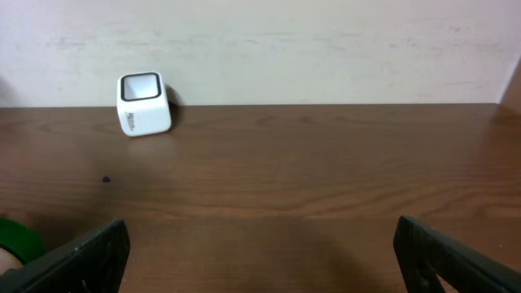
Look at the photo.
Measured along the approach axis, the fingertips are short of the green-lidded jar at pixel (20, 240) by 11 centimeters.
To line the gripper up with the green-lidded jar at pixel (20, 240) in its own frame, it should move 21 centimeters to the left and 10 centimeters down.
